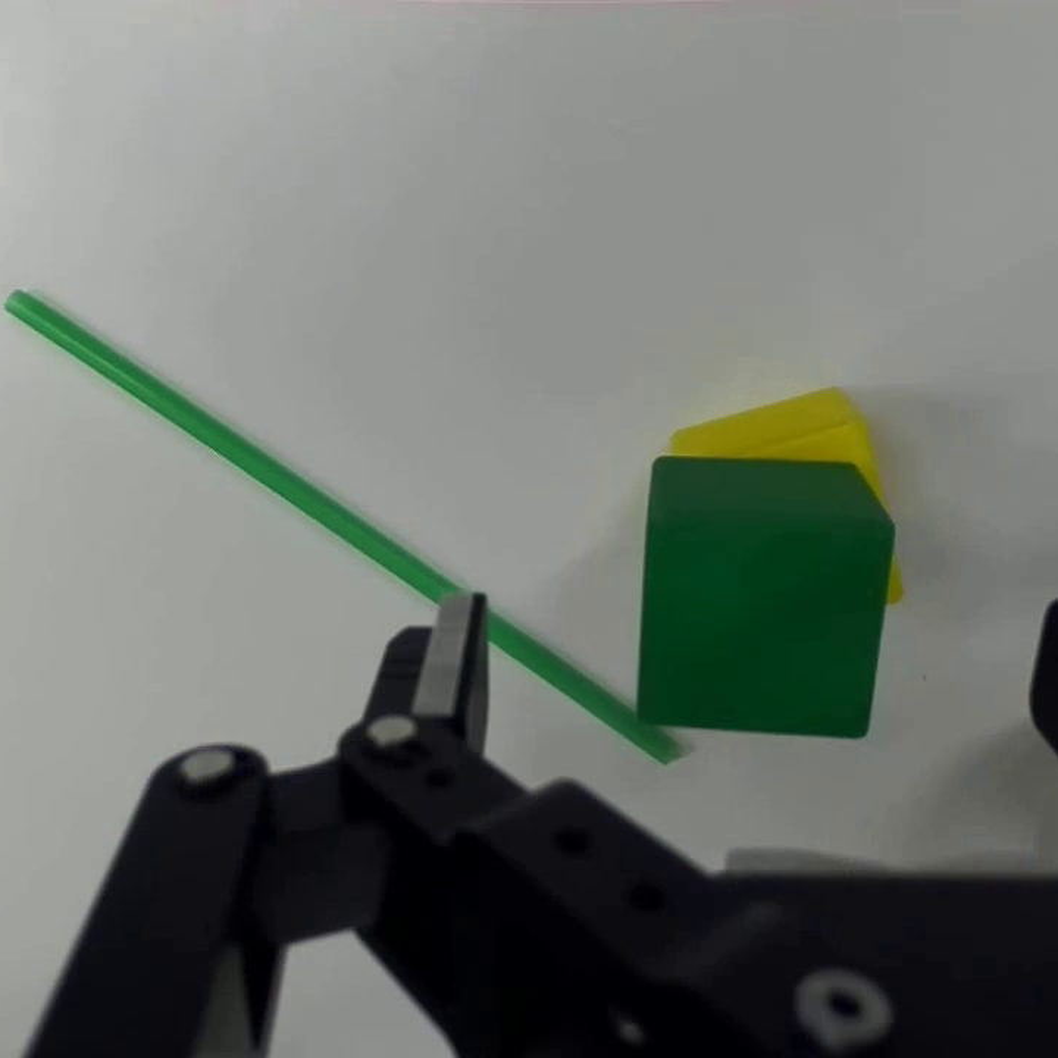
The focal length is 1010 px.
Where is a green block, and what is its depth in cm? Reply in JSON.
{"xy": [766, 531], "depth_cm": 20.3}
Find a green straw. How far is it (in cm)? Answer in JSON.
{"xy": [47, 321], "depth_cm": 30.7}
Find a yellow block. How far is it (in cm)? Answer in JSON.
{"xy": [804, 428], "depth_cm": 25.4}
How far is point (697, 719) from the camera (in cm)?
21.9
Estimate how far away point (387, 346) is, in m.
0.299
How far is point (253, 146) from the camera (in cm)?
28.6
